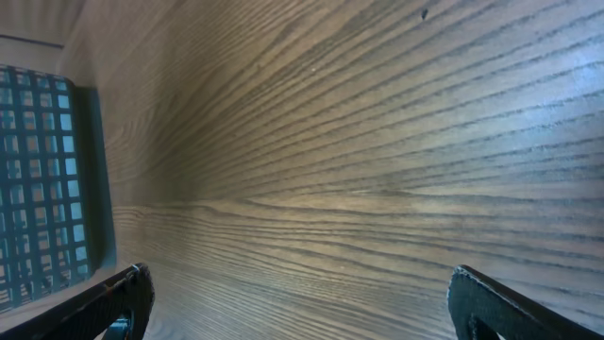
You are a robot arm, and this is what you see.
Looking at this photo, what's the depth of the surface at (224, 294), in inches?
~11.7 inches
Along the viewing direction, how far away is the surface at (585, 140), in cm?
~11.3 centimetres
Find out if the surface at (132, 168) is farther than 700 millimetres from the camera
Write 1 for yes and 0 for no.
0
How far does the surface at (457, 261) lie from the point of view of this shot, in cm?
~14.7 centimetres
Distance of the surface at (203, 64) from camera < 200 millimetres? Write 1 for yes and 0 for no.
0
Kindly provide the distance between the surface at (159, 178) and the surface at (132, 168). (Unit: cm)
~9.6 centimetres
